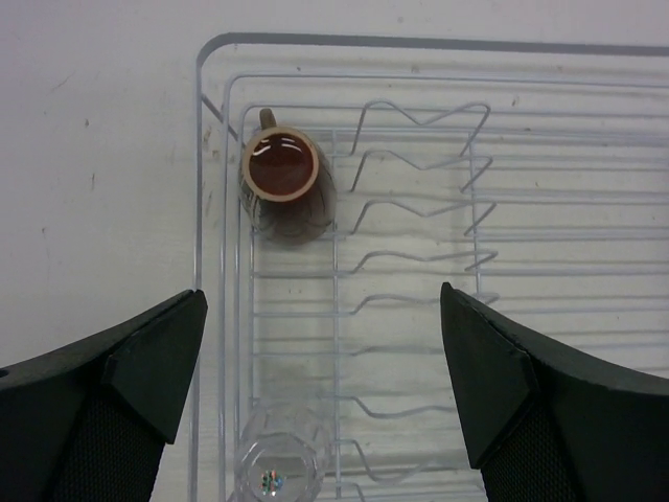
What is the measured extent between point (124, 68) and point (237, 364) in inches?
10.01

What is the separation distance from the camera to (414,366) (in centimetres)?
32.1

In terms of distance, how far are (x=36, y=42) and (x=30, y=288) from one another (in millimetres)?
196

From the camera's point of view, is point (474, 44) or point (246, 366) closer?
point (474, 44)

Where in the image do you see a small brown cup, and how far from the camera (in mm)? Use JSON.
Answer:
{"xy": [280, 173], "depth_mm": 216}

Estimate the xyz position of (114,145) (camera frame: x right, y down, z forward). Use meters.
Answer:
(-0.180, -0.086, 0.320)

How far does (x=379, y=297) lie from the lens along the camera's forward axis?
1.060 ft

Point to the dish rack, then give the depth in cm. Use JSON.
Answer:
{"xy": [209, 126], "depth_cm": 32.7}

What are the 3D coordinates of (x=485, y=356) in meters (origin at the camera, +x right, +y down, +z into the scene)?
(0.038, 0.027, 0.107)

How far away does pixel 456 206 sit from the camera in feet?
1.100

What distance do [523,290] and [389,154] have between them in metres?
0.157

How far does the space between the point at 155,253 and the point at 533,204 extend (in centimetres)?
31.0

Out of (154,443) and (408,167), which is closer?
(154,443)

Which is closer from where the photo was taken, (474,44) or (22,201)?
(474,44)

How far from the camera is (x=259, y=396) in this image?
0.311 metres

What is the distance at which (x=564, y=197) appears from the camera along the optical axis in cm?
34.4

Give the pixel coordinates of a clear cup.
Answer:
(277,476)

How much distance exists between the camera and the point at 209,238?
0.319 meters

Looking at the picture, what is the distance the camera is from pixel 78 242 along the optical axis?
0.311 metres

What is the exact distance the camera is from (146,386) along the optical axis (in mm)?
111
